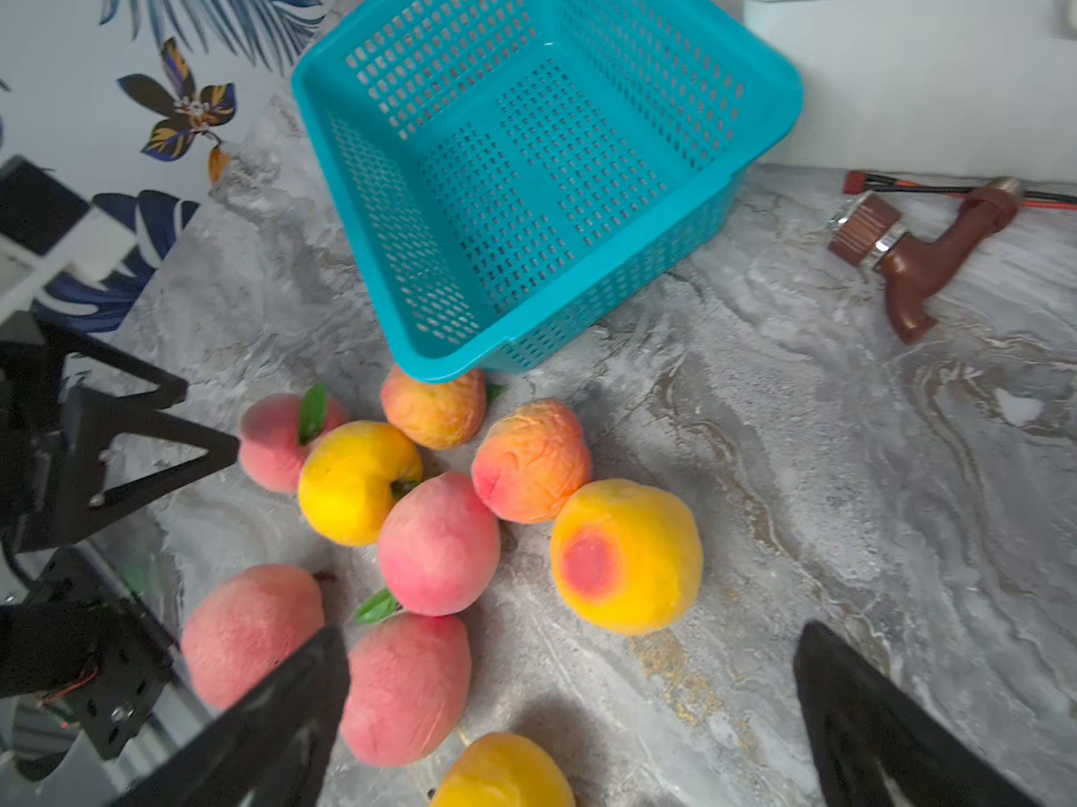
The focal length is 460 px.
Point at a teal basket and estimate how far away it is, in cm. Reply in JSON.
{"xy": [539, 137], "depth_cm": 42.1}
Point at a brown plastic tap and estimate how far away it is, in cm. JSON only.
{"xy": [874, 241], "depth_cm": 27.2}
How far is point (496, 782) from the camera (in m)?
0.221
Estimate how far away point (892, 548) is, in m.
0.251
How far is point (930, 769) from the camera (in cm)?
6.2
